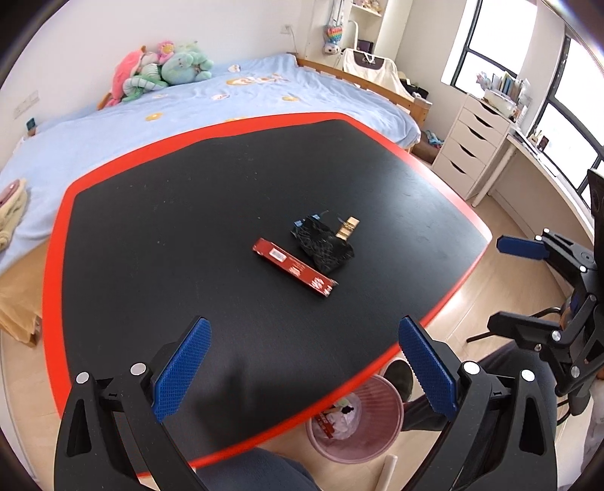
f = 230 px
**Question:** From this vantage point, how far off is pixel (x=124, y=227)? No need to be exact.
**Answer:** Approx. 24 cm

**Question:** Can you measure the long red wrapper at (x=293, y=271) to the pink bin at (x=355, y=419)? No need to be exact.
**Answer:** Approx. 55 cm

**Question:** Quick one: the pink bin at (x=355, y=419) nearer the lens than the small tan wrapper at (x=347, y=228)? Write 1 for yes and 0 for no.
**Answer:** 0

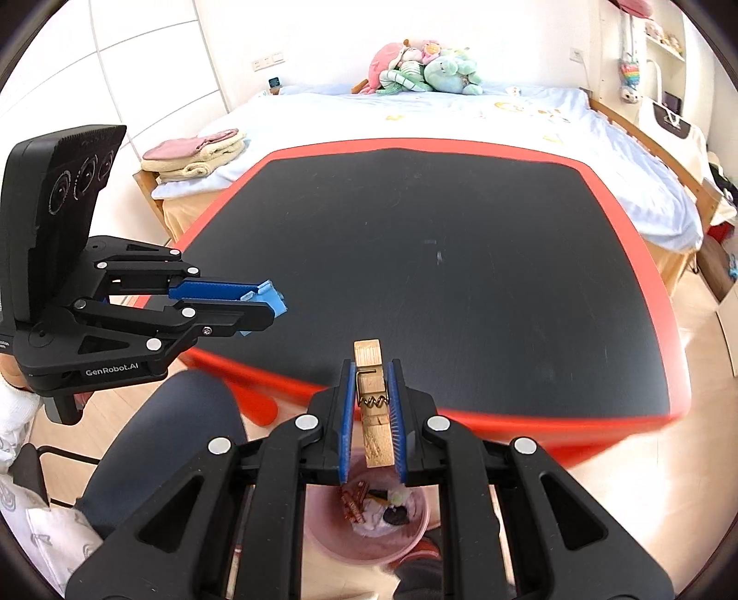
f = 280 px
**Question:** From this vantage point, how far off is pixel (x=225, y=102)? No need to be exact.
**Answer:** Approx. 149 cm

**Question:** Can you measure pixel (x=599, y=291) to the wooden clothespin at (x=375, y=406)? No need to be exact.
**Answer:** Approx. 26 cm

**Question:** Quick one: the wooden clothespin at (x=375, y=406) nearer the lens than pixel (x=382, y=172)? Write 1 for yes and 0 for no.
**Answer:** 1

